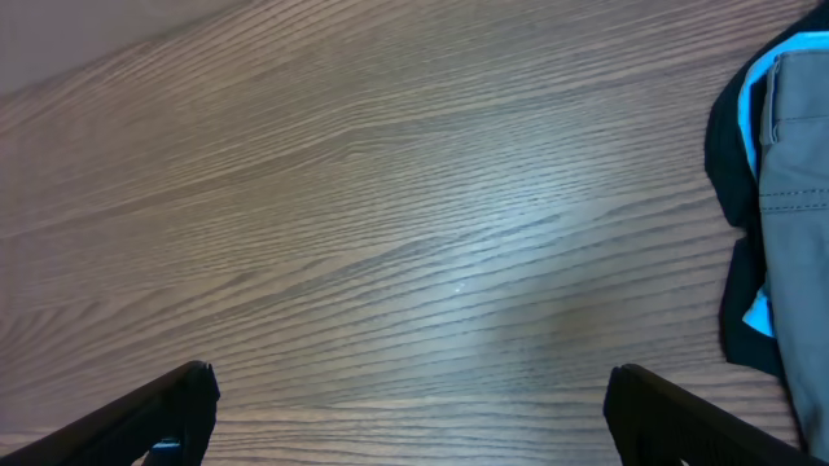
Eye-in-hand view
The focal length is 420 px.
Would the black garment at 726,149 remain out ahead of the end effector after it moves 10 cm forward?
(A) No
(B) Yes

(B) Yes

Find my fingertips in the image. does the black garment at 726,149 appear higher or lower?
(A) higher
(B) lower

(A) higher

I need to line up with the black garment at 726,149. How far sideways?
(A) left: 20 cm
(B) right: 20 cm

(B) right: 20 cm

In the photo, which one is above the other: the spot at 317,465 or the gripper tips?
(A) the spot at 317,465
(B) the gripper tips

(B) the gripper tips

